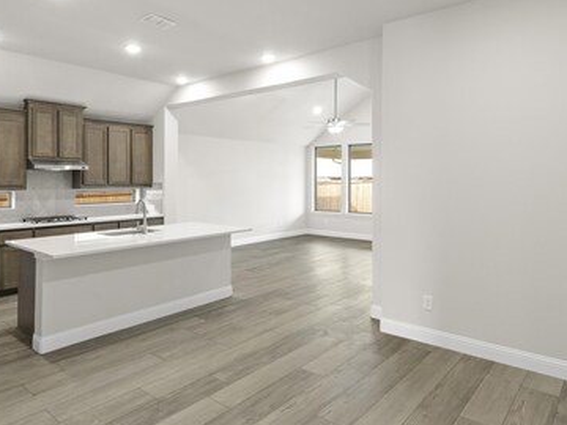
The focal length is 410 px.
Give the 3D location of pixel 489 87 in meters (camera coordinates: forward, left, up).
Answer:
(3.46, -1.58, 1.00)

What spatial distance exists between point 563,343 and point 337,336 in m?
1.64

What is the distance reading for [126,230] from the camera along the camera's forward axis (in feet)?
14.5

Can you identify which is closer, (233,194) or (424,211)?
(424,211)

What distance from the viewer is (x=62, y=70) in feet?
16.1

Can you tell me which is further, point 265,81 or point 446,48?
point 265,81

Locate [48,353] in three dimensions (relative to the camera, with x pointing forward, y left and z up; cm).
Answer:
(323, 195, -116)

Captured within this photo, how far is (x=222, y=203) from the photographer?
8995 millimetres

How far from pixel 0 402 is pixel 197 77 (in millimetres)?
4670

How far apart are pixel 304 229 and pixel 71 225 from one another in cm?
669

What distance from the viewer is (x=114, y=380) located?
2.86 meters

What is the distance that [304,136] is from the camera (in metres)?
10.6

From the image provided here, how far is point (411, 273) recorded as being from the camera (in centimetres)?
392

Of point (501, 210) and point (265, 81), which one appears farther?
point (265, 81)

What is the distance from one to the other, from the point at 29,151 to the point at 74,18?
7.92 feet

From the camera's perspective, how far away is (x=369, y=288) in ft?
18.7

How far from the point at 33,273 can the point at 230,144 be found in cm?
623

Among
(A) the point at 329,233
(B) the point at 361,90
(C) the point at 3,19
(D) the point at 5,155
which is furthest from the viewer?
(A) the point at 329,233

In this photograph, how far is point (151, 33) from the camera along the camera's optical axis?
13.0 feet

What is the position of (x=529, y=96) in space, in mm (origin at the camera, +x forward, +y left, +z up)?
(3307, -1791, 871)

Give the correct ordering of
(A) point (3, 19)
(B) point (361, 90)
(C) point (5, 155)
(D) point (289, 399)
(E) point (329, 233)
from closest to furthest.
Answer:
1. (D) point (289, 399)
2. (A) point (3, 19)
3. (C) point (5, 155)
4. (B) point (361, 90)
5. (E) point (329, 233)

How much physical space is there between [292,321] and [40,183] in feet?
13.6

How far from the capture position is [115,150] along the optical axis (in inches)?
247
